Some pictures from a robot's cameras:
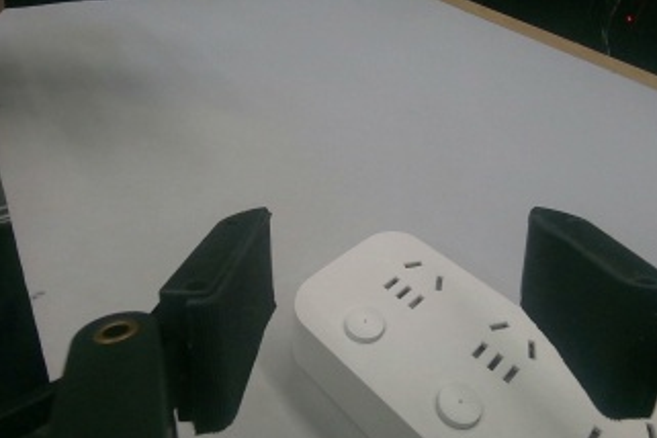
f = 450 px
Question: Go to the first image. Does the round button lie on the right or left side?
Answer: right

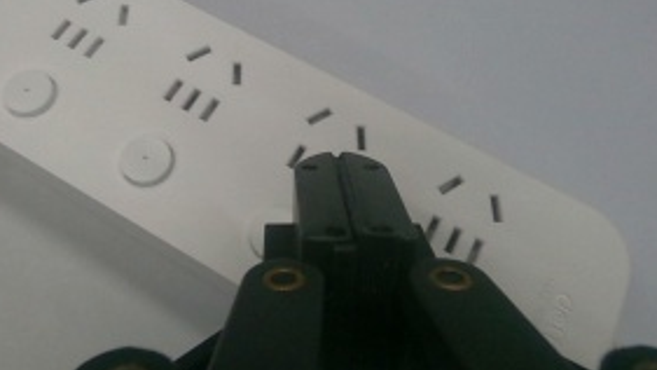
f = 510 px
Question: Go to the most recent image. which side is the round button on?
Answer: left

